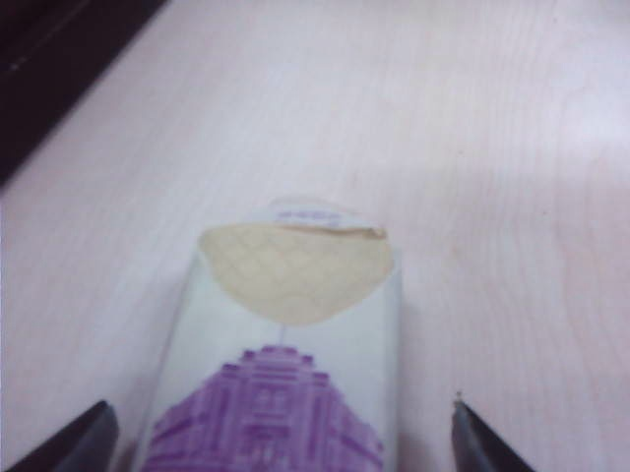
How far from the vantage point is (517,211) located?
0.156 metres

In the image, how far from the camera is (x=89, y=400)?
0.380 feet

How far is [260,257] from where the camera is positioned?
107 mm

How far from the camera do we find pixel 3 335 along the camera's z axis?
12.6cm

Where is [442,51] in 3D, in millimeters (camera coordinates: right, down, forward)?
(58, -90, 218)

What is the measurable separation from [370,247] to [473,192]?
68mm

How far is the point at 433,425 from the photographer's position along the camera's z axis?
113 mm

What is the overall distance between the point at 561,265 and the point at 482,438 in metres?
0.080

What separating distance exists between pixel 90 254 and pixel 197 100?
0.083 m

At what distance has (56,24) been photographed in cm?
18.0

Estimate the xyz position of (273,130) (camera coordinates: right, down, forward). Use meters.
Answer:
(-0.020, -0.044, 0.182)

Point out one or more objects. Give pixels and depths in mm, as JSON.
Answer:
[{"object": "packet", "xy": [280, 373], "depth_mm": 91}]

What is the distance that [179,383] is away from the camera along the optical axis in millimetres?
91

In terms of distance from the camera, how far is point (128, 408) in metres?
0.115

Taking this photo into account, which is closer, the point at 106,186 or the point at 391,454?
the point at 391,454

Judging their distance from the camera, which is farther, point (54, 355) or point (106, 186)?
point (106, 186)

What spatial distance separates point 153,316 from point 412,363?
75mm

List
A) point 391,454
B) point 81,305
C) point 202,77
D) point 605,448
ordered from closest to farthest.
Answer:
1. point 391,454
2. point 605,448
3. point 81,305
4. point 202,77
